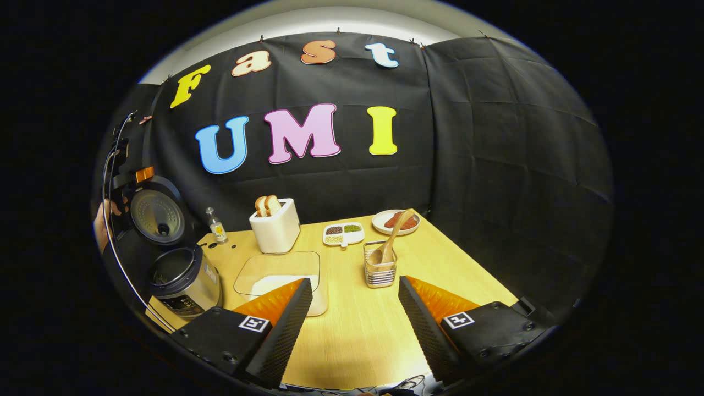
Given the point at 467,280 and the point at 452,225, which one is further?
the point at 452,225

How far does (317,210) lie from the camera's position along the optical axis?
930mm

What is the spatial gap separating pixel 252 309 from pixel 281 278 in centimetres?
42.6

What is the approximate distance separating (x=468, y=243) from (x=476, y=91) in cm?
106.6

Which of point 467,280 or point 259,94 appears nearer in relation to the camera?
point 467,280

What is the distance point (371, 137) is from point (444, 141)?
46.8cm

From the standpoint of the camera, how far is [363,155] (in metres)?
0.911

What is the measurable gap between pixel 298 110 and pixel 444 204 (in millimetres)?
1057

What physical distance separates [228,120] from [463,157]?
1.312 metres

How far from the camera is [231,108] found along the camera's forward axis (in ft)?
2.028

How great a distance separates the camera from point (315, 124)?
79.0 centimetres

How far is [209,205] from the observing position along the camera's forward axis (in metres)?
0.734

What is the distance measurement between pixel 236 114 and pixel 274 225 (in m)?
0.688

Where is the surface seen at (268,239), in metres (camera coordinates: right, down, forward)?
(-0.296, 0.149, 0.560)

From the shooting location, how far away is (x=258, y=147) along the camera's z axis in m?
0.742

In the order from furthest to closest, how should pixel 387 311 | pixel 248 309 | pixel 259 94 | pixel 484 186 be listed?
1. pixel 484 186
2. pixel 259 94
3. pixel 387 311
4. pixel 248 309

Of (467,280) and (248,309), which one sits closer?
(248,309)

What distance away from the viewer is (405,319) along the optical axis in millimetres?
296

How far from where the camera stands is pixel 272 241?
1.855 feet

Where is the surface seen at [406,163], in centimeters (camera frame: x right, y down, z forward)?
(31.6, -26.3, 99.2)

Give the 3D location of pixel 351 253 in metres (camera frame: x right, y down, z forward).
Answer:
(-0.006, 0.198, 0.583)

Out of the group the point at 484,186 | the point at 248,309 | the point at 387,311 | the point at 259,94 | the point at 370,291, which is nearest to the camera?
the point at 248,309

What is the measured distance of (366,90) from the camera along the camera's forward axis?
2.613 ft
